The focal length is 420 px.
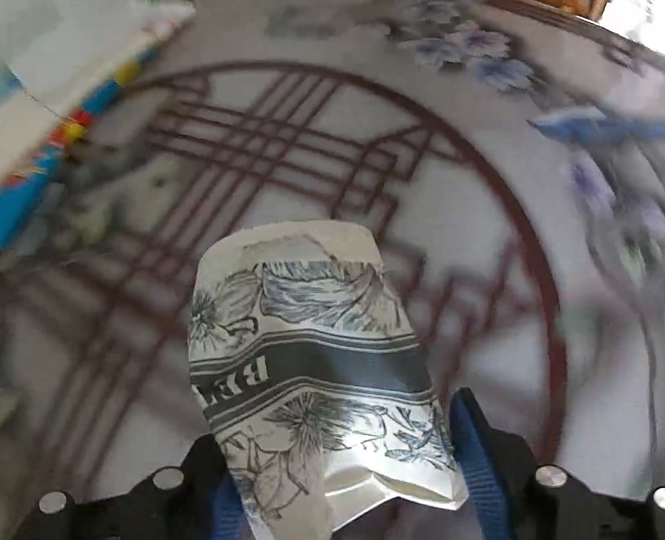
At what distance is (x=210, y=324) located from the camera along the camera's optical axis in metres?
0.094

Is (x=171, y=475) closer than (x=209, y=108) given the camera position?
Yes

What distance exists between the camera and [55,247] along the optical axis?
0.237m

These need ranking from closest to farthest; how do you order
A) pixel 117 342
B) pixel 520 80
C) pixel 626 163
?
pixel 117 342 < pixel 626 163 < pixel 520 80

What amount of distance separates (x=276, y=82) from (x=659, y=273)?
0.963 feet

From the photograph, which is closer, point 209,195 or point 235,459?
point 235,459

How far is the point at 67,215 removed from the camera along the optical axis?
249mm

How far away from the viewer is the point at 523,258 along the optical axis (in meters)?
0.206

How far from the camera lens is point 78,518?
0.204 feet

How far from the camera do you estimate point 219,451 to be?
0.085 m

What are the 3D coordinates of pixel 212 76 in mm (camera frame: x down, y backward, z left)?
(-158, -303, 99)

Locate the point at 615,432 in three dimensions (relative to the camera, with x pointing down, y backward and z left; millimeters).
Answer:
(79, -158, -138)

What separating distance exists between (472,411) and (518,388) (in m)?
0.098

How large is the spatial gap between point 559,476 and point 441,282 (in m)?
0.142

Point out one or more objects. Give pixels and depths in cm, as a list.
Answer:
- printed foil packet (308, 368): 9.1 cm

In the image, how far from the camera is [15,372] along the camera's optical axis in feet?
0.648

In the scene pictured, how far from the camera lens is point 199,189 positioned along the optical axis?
24.5 cm

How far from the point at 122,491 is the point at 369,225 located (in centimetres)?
18.9
